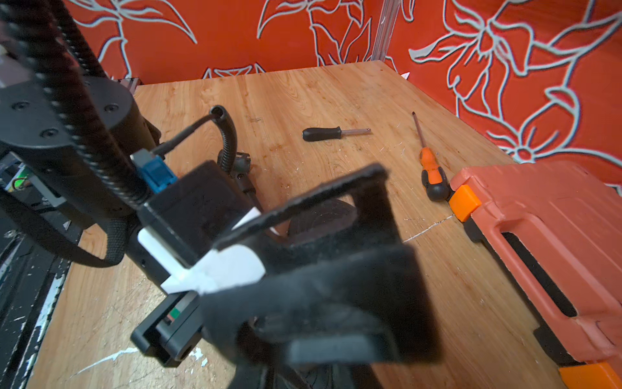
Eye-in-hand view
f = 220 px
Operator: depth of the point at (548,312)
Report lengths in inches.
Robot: 8 inches
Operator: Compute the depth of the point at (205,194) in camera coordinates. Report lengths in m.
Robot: 0.08 meters
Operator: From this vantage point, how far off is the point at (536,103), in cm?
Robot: 40 centimeters
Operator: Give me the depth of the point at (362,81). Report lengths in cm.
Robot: 62 centimeters
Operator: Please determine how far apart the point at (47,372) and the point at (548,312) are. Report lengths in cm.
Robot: 47 centimeters
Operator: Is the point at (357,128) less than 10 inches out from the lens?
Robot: no
